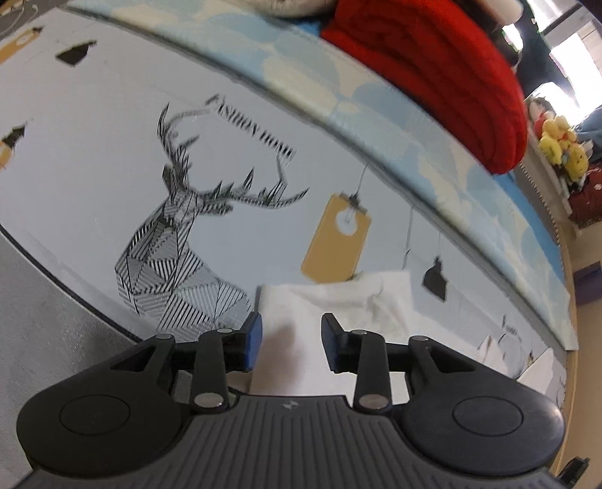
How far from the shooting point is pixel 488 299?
16.25 inches

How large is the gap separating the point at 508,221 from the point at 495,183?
10.2 centimetres

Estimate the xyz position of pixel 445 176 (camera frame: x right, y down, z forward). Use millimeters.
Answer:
(285, -143, 459)

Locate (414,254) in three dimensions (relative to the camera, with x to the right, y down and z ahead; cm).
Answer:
(16.3, 0.4, 35.3)

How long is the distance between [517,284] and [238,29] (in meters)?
0.755

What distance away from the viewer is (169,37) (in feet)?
0.954

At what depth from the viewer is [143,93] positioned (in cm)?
25.2

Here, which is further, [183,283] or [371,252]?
[371,252]

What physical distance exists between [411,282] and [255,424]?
322 millimetres

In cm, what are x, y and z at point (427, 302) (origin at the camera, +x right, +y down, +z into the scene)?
(17.6, 6.7, 33.6)

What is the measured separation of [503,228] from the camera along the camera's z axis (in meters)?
0.528

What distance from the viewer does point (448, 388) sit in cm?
6.0

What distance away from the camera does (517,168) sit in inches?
32.94

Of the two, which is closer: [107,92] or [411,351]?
[411,351]

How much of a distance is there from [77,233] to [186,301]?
4.52 inches

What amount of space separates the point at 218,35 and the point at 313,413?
48.1cm

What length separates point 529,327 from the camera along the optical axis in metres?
0.482

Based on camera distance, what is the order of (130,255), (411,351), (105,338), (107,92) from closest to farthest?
(411,351), (105,338), (130,255), (107,92)

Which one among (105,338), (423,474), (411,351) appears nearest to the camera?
(423,474)

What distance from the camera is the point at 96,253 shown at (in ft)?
0.620

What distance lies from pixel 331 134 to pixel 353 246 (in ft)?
0.530

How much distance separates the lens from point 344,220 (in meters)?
0.314

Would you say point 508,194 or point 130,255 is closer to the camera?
point 130,255
